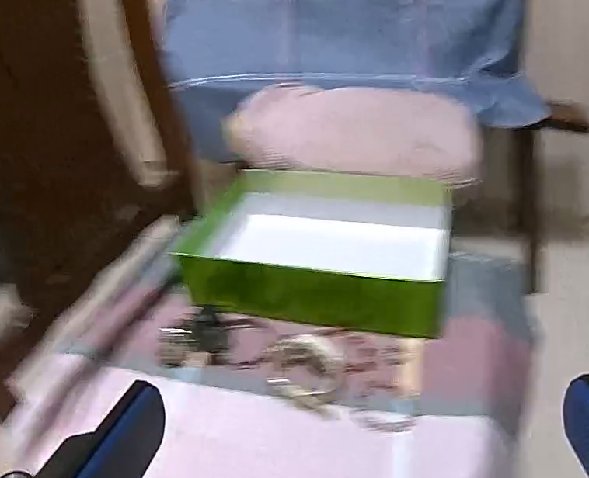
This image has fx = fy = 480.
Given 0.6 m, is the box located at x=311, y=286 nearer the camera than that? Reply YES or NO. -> YES
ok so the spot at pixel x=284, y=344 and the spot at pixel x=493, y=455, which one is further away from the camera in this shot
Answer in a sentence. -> Measured from the camera, the farther of the spot at pixel x=284, y=344 and the spot at pixel x=493, y=455 is the spot at pixel x=284, y=344.
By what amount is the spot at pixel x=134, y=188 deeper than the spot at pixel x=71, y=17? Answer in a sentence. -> The range offset of the spot at pixel x=134, y=188 beyond the spot at pixel x=71, y=17 is 0.111 m.
